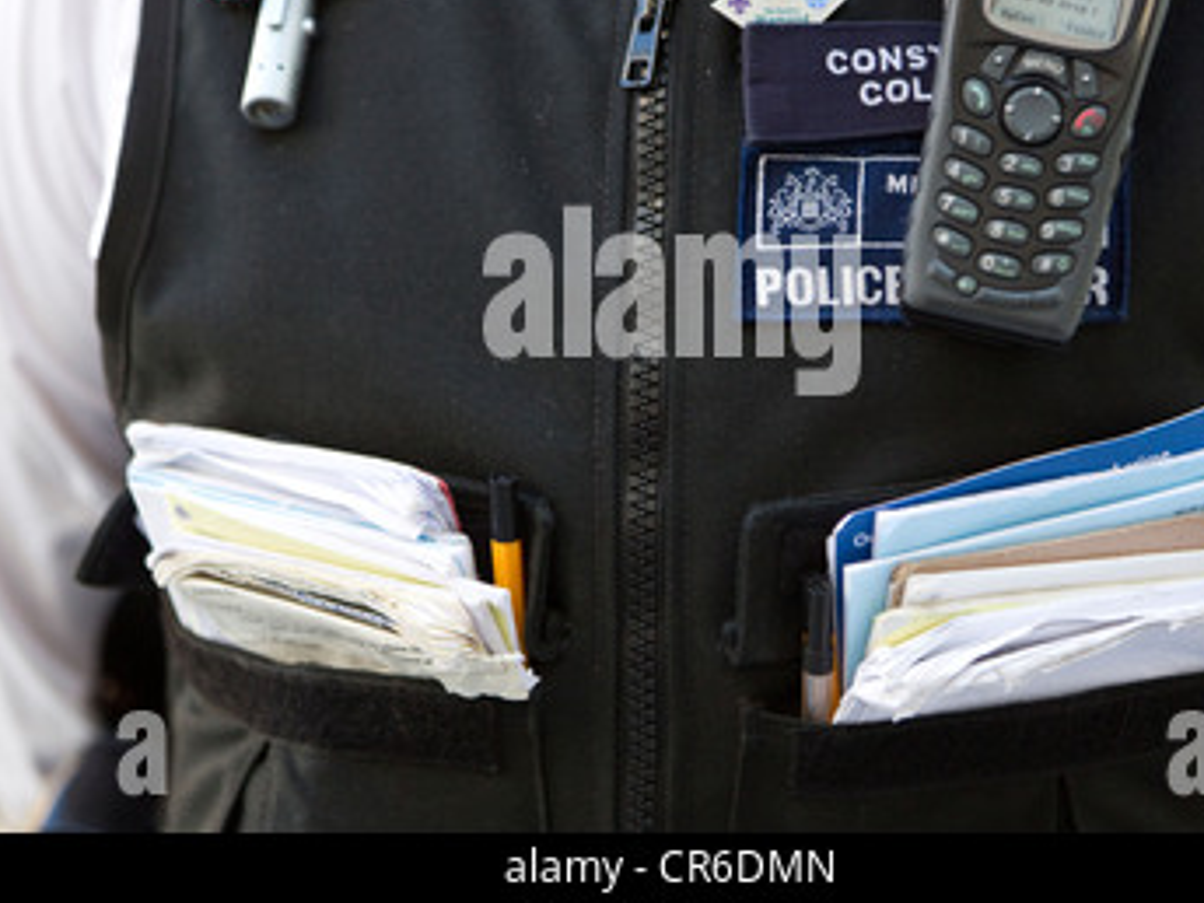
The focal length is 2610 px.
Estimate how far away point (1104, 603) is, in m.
0.658
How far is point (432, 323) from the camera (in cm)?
68.6
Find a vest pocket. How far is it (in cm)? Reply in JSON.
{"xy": [1044, 743], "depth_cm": 67.9}
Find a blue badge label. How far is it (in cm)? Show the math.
Location: (855, 239)
Edge pixels: (740, 225), (1128, 267)
Apparent size = √((1128 - 740)² + (267 - 225)²) = 390 px
True size ≈ 9.9 cm
Depth = focal length × true size / apparent size = 2610 × 9.9 / 390 = 66.3 cm
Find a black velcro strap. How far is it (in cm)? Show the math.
Location: (341, 705)
Edge pixels: (173, 659), (498, 747)
Apparent size = √((498 - 173)² + (747 - 659)²) = 337 px
True size ≈ 9.1 cm
Depth = focal length × true size / apparent size = 2610 × 9.1 / 337 = 70.5 cm
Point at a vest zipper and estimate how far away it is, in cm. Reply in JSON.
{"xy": [642, 407], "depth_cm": 67.3}
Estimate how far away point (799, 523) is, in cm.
66.9
